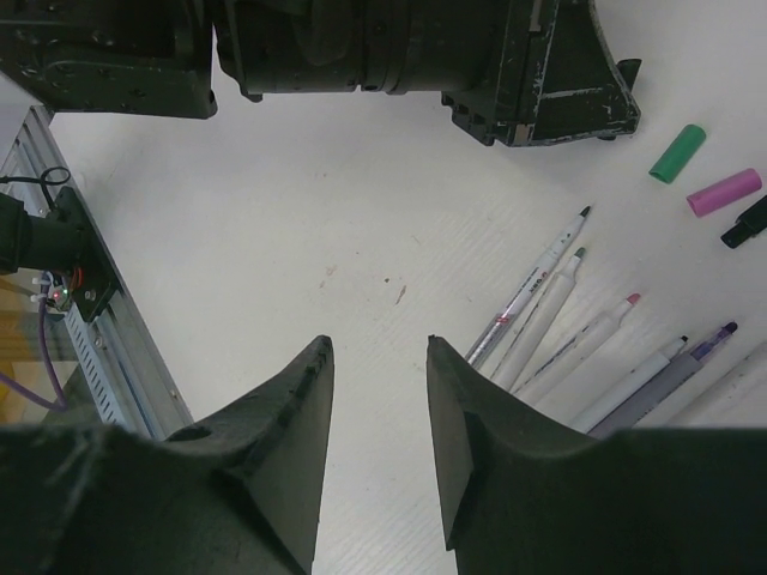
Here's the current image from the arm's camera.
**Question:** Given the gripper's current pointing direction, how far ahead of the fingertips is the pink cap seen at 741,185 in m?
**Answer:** 0.107 m ahead.

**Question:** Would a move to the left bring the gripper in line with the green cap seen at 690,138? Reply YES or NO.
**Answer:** NO

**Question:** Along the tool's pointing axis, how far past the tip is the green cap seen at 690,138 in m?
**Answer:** 0.138 m from the fingertips.

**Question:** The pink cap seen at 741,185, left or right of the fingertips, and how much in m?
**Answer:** Just about 0.179 m to the right.

